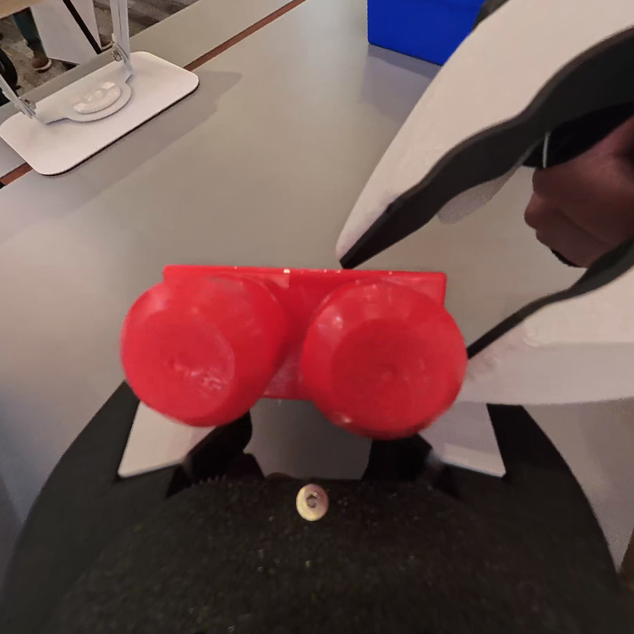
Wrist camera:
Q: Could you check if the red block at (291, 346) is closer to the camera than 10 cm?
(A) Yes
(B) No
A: A
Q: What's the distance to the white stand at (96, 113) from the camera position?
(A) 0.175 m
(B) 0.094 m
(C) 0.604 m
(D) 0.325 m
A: D
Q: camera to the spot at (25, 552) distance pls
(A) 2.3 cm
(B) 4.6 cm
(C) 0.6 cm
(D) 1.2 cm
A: B
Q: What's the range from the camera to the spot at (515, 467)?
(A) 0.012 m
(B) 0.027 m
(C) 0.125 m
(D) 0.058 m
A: D
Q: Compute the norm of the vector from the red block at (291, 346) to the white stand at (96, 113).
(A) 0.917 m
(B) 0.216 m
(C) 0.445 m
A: C
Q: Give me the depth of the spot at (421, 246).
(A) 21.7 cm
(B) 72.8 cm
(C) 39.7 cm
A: A
